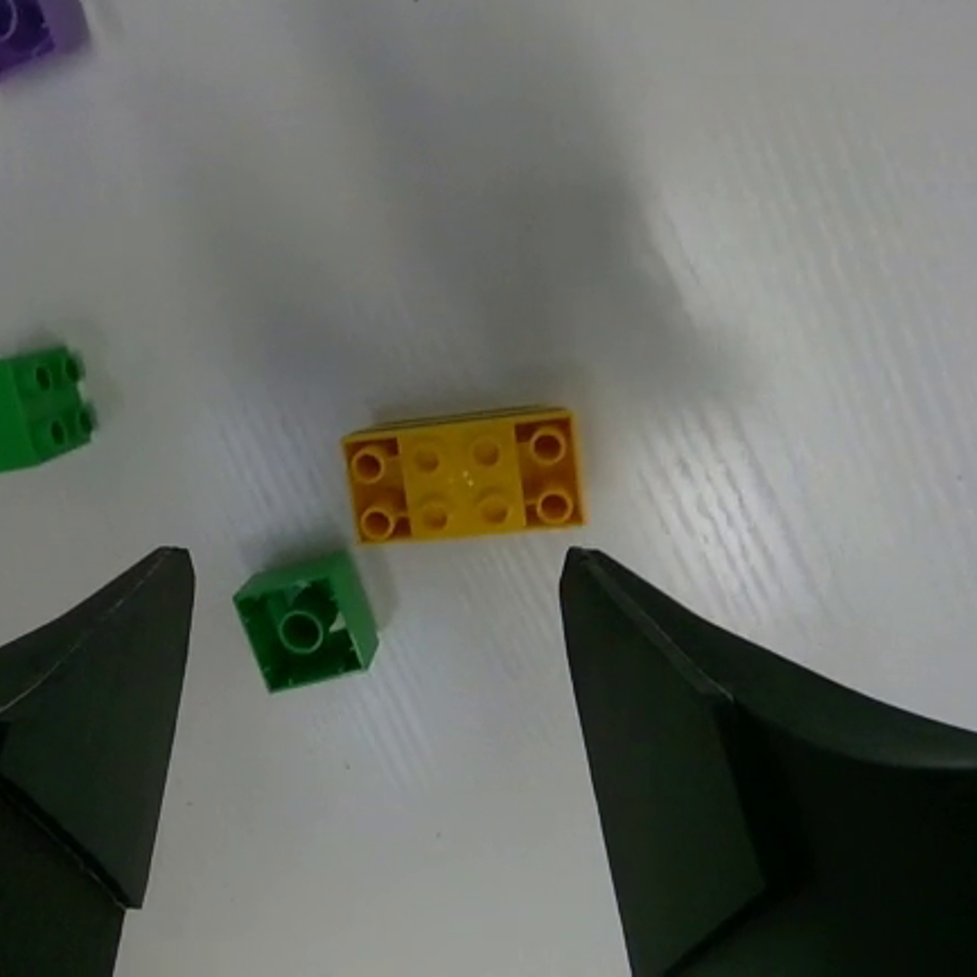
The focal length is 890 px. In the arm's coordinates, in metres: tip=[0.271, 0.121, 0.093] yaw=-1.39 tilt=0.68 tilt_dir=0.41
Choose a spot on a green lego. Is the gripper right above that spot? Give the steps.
Green lego: pixel (25, 411)
Going straight down, the gripper lands at: (438, 462)
Error right in the picture ≈ -0.115 m
Error up in the picture ≈ 0.012 m
Picture right, in the arm's axes = (cos(yaw), sin(yaw)) = (cos(-1.39), sin(-1.39)) = (0.180, -0.984)
Picture up, in the arm's axes = (-sin(yaw), cos(yaw)) = (0.984, 0.180)
Move = error right * picture right + error up * picture up = -0.115 * (0.180, -0.984) + 0.012 * (0.984, 0.180) = (-0.009, 0.115) m
New position = tip + move = (0.271, 0.121) + (-0.009, 0.115) = (0.262, 0.236) m
Length of the move = sqrt((-0.009)^2 + 0.115^2) = 0.115 m
Lined up (within 0.02 m)? 0.115 >= 0.02, so no
